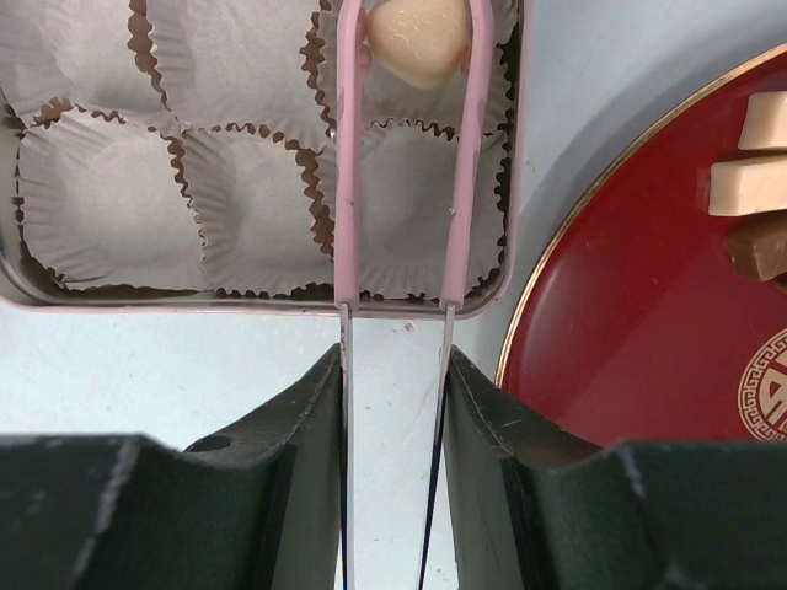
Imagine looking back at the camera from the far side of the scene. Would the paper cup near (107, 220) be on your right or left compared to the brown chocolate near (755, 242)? Right.
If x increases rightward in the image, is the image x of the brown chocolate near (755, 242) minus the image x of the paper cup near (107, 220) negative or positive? Positive.
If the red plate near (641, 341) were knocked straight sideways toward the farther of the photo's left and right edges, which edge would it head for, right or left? Left.
